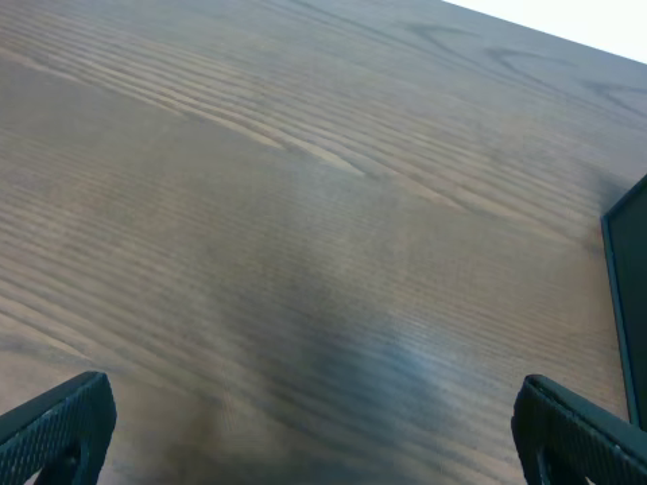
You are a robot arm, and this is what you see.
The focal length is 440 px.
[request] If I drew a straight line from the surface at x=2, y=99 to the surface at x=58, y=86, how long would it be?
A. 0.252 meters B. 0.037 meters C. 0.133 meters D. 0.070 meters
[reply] B
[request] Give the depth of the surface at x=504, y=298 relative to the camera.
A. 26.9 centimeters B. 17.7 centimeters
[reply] A
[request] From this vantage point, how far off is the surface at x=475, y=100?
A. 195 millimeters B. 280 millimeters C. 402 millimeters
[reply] C
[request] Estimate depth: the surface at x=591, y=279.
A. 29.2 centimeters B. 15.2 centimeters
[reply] A
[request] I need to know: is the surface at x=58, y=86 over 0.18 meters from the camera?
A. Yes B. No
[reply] A
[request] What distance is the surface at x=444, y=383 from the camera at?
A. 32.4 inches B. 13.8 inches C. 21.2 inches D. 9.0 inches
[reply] D
